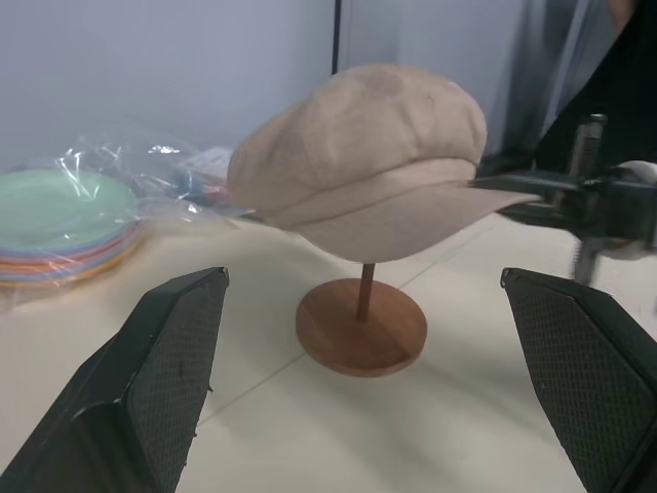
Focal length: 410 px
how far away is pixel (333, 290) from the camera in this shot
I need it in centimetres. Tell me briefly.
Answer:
The z-distance from the camera to pixel (333, 290) is 45.3 cm.
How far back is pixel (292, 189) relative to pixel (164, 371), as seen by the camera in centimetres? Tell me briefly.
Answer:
From the camera, pixel (292, 189) is more distant than pixel (164, 371) by 20.9 cm.
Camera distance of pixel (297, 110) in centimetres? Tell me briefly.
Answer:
In this image, the depth of pixel (297, 110) is roughly 26.6 cm.
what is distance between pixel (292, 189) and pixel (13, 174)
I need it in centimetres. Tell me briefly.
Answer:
A straight line from pixel (292, 189) to pixel (13, 174) would be 46.1 cm long.
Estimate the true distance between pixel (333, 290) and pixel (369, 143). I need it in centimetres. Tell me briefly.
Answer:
A string stretched from pixel (333, 290) to pixel (369, 143) would measure 23.6 cm.
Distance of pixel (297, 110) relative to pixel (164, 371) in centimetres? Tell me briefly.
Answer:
Between pixel (164, 371) and pixel (297, 110), the distance is 22.9 cm.
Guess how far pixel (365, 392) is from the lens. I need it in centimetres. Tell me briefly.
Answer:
The depth of pixel (365, 392) is 34.9 cm.
